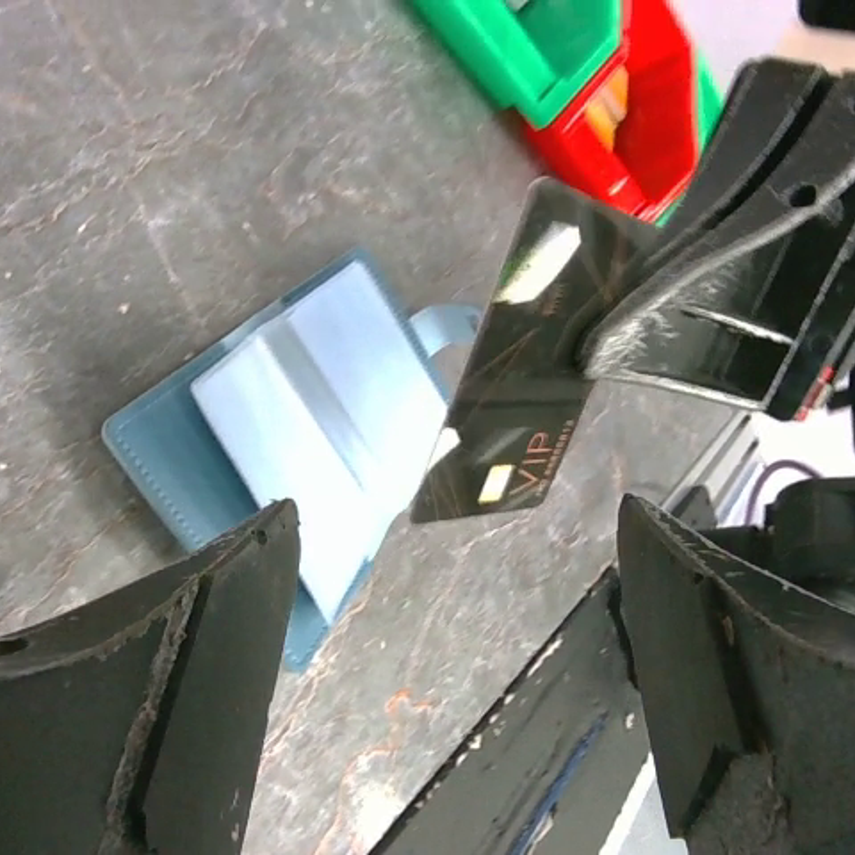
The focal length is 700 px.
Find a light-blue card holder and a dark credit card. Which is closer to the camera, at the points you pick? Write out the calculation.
Light-blue card holder: pixel (316, 408), depth ~ 26.9 cm
Dark credit card: pixel (576, 253), depth ~ 16.5 cm
Comparison: 16.5 < 26.9
Closer to the camera: dark credit card
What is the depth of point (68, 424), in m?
0.208
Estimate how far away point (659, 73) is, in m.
0.560
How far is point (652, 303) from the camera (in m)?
0.179
